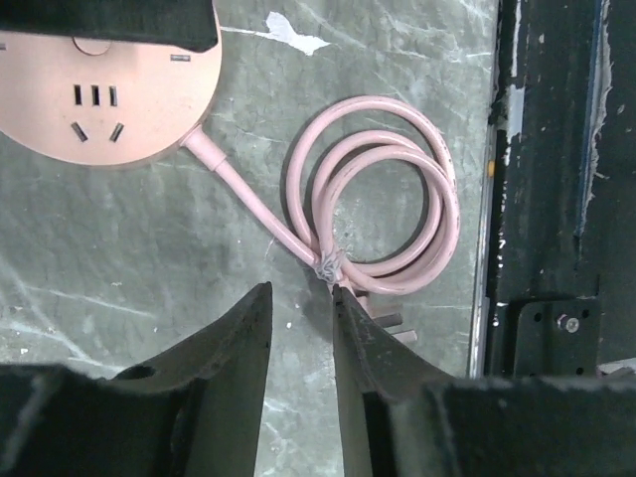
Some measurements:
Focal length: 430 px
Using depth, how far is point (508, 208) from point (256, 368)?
About 21.4 centimeters.

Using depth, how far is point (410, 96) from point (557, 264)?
About 15.0 centimeters.

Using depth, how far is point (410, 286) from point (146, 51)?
About 17.5 centimeters.

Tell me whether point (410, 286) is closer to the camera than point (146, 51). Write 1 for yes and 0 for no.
0

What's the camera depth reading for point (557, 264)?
About 28.1 centimeters.

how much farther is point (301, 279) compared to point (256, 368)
About 12.5 centimeters.

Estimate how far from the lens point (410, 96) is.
About 24.1 centimeters.

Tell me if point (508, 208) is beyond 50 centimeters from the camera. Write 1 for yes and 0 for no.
0

